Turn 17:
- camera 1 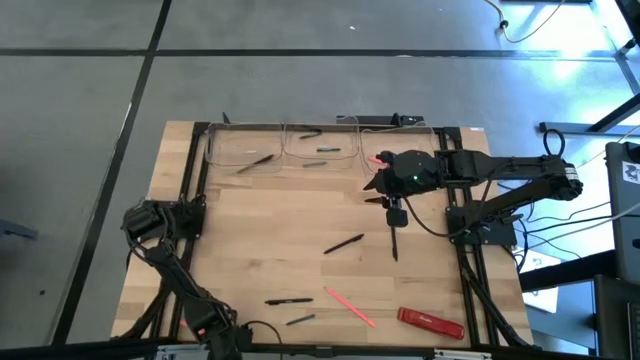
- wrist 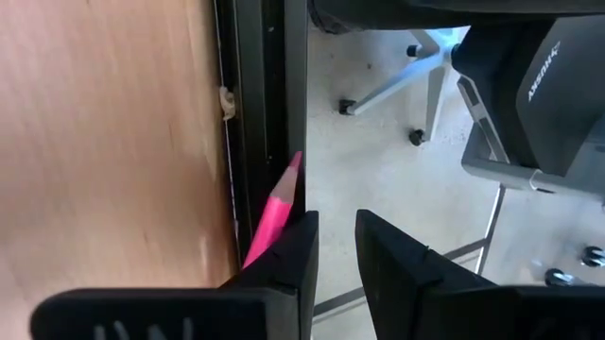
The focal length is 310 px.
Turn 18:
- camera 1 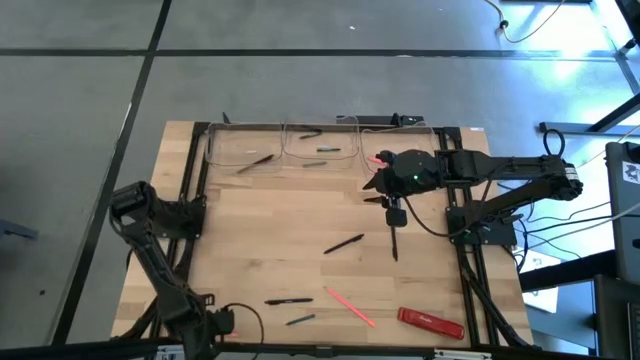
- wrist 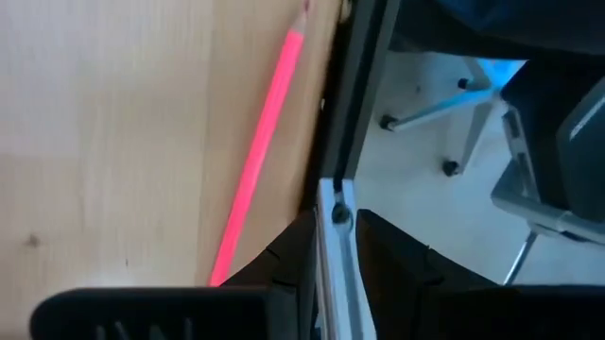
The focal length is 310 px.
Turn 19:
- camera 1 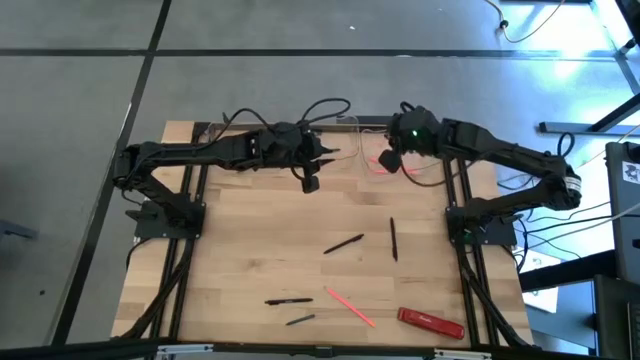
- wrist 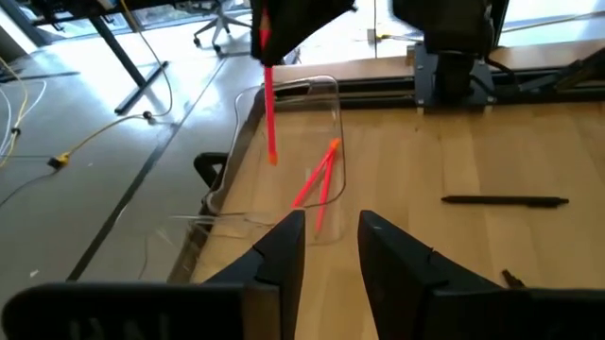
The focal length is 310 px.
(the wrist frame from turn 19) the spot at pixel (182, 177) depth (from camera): 1.897 metres
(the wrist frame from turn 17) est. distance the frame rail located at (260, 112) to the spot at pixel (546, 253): 3.319 metres
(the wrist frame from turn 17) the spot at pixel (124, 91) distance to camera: 0.072 metres
